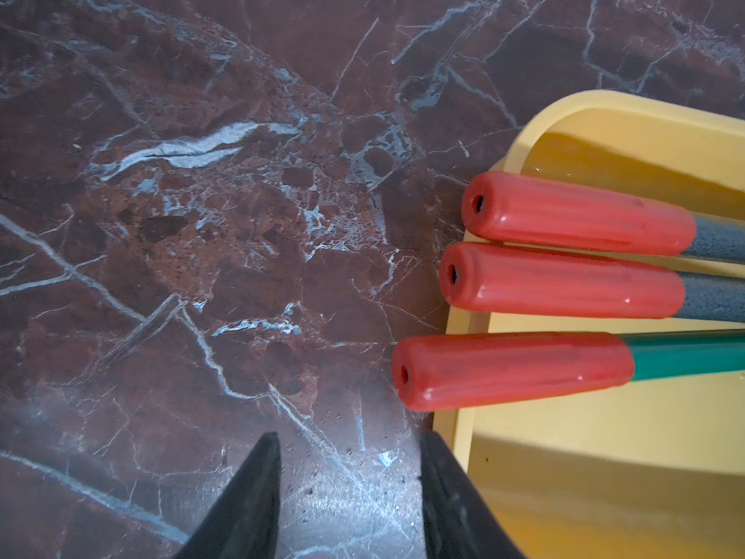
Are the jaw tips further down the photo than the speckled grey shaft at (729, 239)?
yep
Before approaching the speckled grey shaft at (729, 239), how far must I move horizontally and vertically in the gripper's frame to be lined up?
right by 188 mm, then up by 23 mm
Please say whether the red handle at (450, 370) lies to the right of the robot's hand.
yep
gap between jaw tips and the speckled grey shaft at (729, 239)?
about 209 mm
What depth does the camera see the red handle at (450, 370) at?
about 117 mm
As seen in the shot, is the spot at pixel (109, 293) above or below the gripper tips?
above
